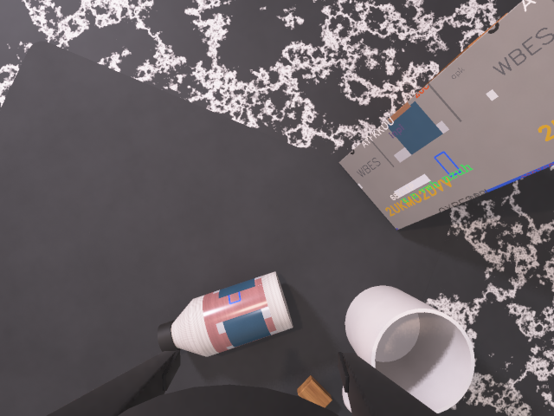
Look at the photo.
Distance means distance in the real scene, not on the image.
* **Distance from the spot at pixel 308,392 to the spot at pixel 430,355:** 13 centimetres
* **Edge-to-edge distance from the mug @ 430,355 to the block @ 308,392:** 3 centimetres
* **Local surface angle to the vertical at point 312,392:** 90°
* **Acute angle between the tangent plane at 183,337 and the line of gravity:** 57°
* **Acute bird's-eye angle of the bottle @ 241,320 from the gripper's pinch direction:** 19°
